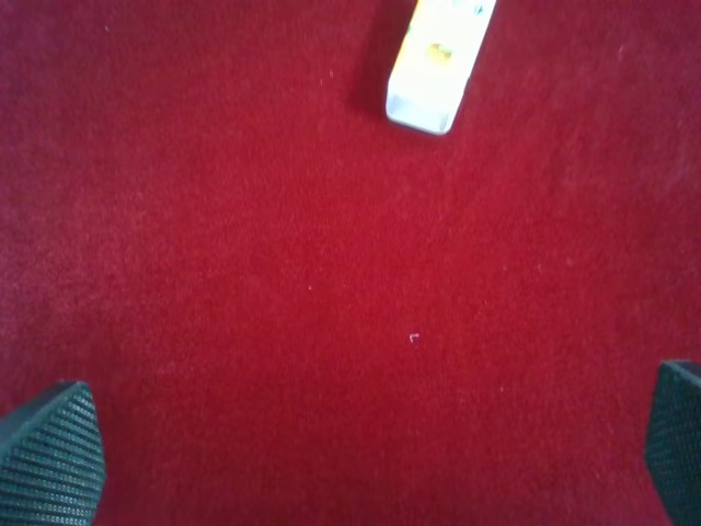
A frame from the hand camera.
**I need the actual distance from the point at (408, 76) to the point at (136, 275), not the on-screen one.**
Approx. 19.2 centimeters.

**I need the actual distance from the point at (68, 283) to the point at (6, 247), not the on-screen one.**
Approx. 4.4 centimeters.

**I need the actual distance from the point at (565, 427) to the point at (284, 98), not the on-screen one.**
Approx. 25.2 centimeters.

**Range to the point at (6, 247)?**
Approx. 39.4 centimeters.

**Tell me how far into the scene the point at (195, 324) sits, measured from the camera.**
Approx. 38.3 centimeters.

